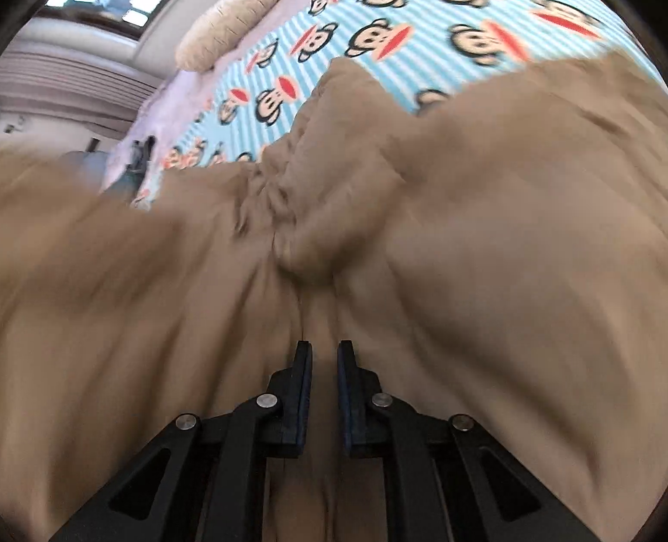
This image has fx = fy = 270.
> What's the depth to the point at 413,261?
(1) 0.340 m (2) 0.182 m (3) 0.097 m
(3) 0.097 m
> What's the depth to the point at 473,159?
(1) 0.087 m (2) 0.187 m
(1) 0.087 m
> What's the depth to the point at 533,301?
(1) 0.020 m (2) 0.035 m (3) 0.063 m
(3) 0.063 m
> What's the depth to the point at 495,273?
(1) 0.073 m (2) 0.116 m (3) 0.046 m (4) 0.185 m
(1) 0.073 m
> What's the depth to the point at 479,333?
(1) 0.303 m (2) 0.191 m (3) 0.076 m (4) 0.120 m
(3) 0.076 m
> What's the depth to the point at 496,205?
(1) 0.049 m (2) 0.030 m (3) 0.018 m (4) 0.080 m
(4) 0.080 m
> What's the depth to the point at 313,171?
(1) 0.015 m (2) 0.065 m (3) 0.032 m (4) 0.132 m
(4) 0.132 m
